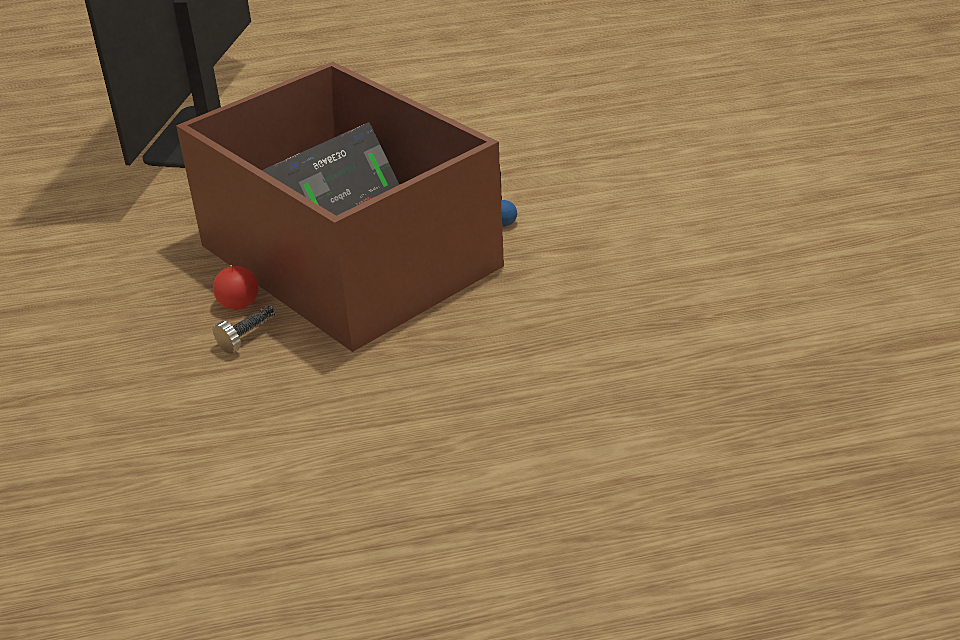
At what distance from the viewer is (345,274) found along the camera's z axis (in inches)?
67.25

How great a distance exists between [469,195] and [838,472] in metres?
0.650

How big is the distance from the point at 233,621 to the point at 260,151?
869 millimetres

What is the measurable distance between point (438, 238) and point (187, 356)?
0.401m

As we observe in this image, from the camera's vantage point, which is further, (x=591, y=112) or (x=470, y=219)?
(x=591, y=112)

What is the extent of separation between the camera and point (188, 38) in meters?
2.167

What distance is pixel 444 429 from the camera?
5.391 ft

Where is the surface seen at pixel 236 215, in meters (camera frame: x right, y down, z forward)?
(-0.368, -0.158, 1.875)

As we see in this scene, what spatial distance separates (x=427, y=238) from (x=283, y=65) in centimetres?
92.9

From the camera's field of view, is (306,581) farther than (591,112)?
No

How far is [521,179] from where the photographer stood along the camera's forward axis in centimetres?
214.9

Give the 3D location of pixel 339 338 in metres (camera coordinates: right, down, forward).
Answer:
(-0.203, 0.027, 1.797)

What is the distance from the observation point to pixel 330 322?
5.892ft

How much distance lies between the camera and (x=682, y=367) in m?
1.723

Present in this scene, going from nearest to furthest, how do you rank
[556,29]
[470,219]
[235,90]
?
[470,219] < [235,90] < [556,29]

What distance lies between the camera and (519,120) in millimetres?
2322

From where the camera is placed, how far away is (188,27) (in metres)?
2.153
